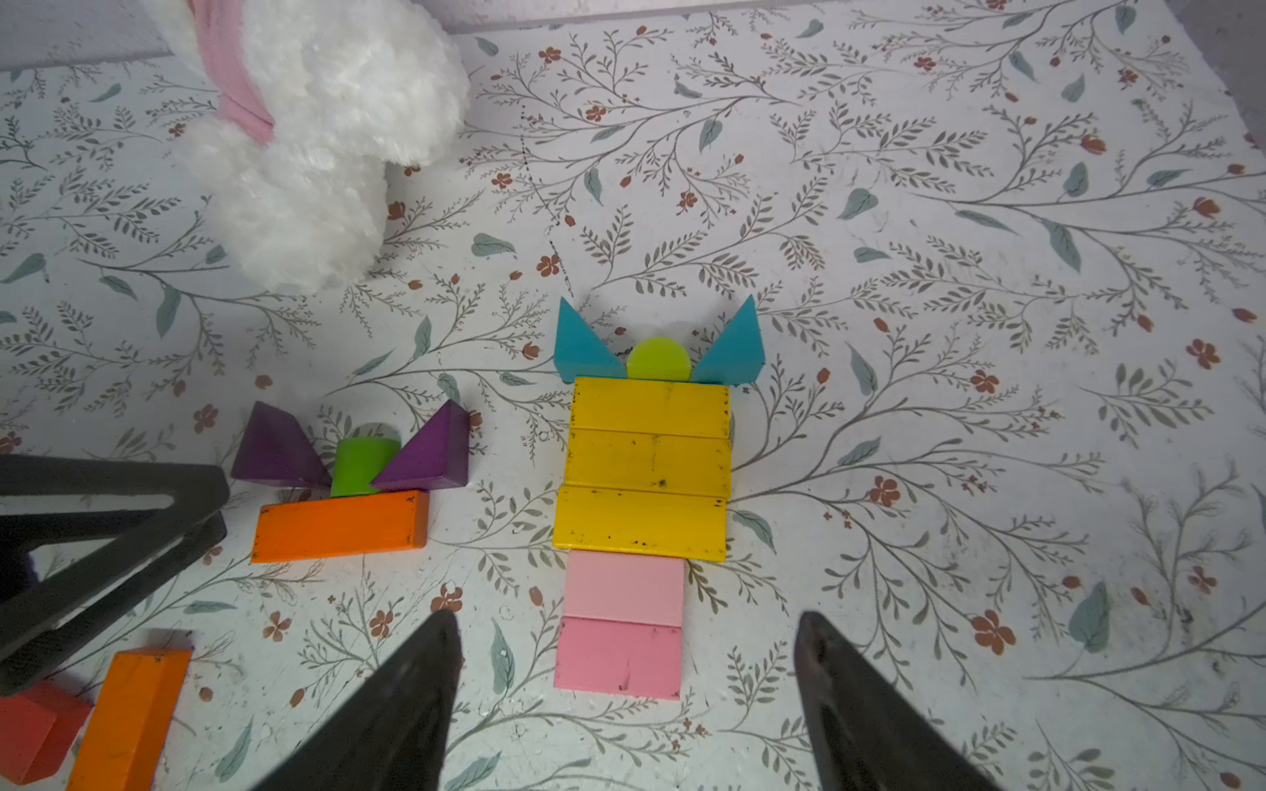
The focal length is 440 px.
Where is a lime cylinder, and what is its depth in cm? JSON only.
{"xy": [661, 360], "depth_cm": 24.7}
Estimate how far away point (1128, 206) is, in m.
0.295
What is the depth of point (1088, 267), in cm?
28.3
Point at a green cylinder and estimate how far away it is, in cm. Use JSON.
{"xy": [364, 466], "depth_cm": 25.1}
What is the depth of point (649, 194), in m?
0.321
